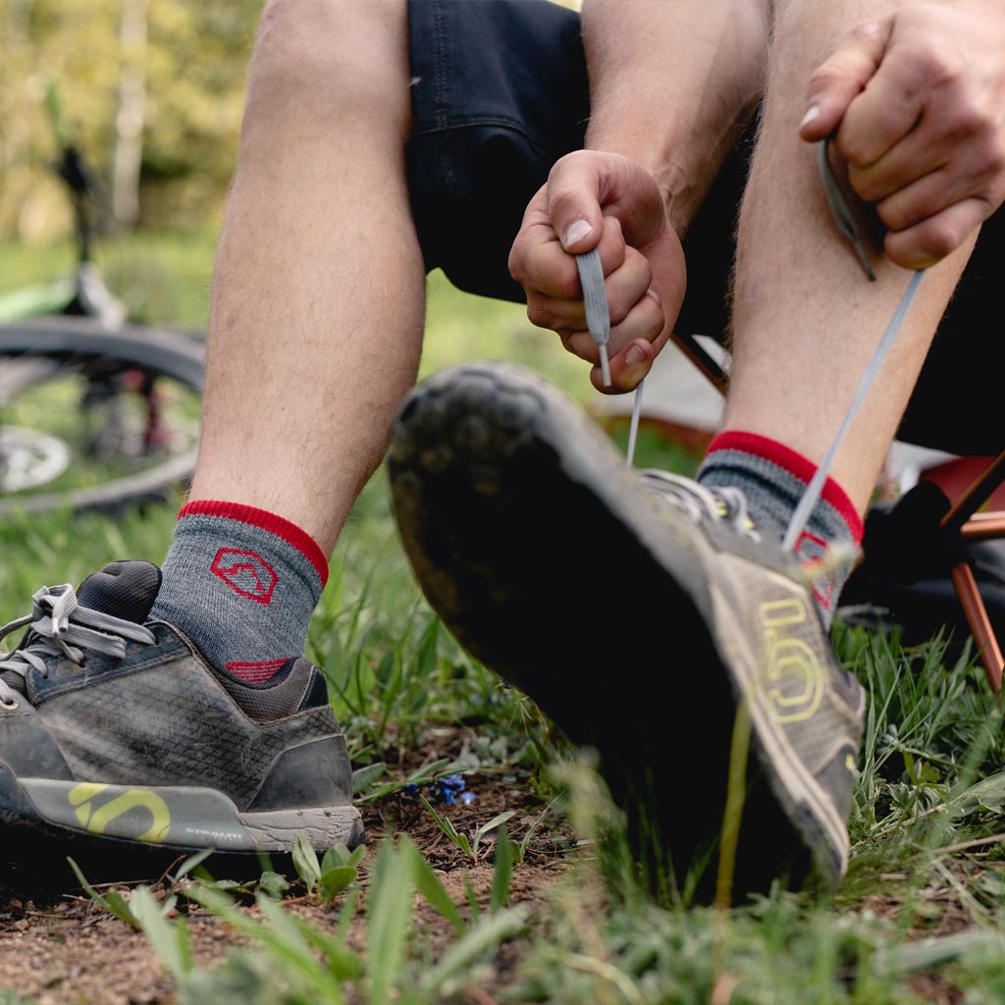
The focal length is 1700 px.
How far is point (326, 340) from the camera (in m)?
0.90
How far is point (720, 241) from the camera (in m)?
1.02
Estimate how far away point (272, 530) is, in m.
0.86
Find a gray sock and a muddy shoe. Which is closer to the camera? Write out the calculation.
Gray sock: pixel (782, 499), depth: about 74.5 cm
Muddy shoe: pixel (633, 624), depth: about 67.2 cm
Comparison: 67.2 < 74.5
Closer to the camera: muddy shoe
